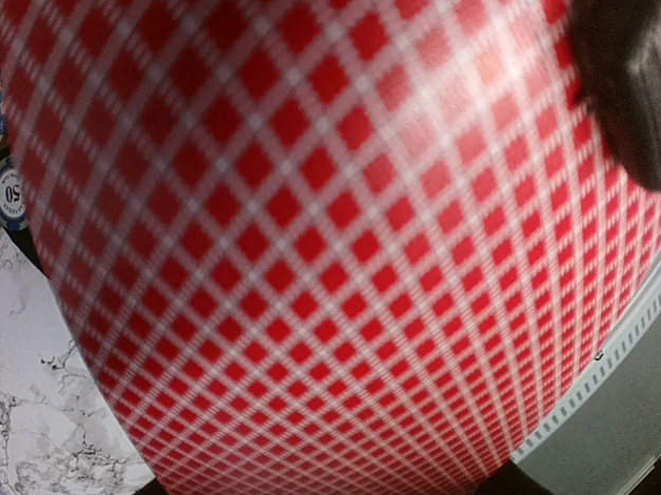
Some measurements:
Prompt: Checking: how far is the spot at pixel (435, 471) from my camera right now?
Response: 5.4 cm

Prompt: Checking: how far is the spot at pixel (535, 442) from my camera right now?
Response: 25.9 cm

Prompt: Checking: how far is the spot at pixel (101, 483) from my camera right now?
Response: 21.2 cm

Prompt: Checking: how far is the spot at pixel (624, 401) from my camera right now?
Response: 27.3 cm

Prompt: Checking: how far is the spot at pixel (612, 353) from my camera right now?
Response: 24.6 cm

